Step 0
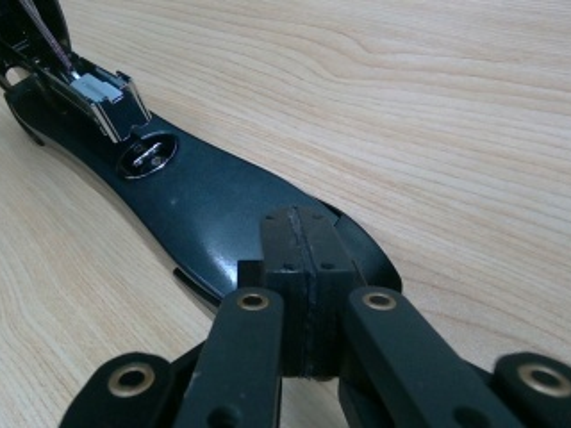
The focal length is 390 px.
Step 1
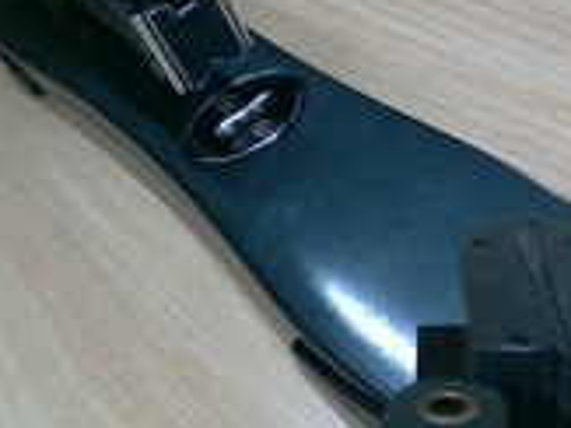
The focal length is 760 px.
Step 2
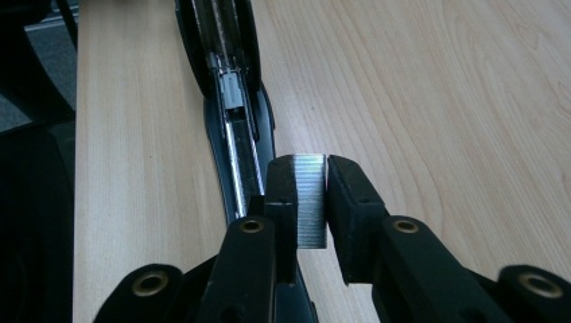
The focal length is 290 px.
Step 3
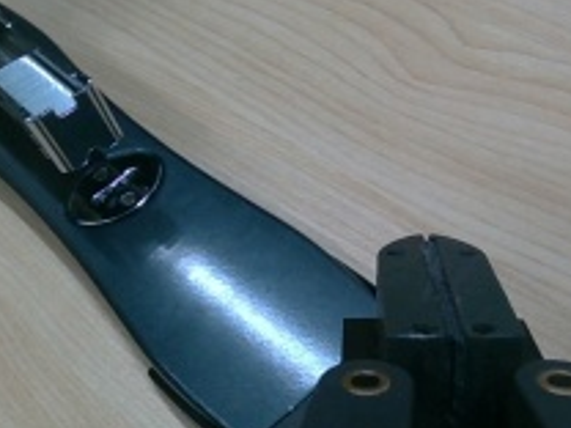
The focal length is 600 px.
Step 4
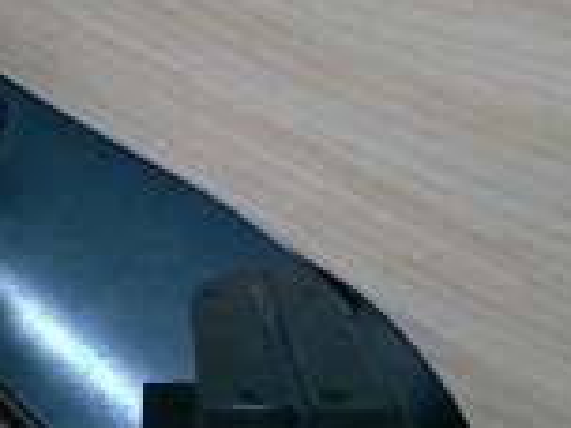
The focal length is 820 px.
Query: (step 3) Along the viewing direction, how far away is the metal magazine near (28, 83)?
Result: 159 mm
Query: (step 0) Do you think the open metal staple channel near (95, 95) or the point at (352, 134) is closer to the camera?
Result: The open metal staple channel near (95, 95)
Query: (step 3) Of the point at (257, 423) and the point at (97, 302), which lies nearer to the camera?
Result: The point at (257, 423)
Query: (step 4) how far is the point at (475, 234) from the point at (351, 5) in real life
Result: 67 mm
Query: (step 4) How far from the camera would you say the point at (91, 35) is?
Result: 188 mm
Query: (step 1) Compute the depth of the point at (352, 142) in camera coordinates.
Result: 152 mm
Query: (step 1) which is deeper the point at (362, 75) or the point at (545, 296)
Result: The point at (362, 75)
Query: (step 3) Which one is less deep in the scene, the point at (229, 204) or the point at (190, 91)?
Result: The point at (229, 204)
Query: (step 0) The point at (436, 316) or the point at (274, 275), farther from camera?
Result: The point at (436, 316)
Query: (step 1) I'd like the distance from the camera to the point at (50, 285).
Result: 180 mm
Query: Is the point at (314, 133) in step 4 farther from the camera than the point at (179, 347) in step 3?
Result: Yes
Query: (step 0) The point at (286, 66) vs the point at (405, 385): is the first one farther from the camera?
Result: Yes
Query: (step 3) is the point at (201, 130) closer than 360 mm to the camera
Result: Yes
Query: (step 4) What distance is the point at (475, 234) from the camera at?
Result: 147 mm
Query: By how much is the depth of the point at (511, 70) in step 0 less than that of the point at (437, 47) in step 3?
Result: 34 mm
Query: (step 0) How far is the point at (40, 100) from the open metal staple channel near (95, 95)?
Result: 80 mm
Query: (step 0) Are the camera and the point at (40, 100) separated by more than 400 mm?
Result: No
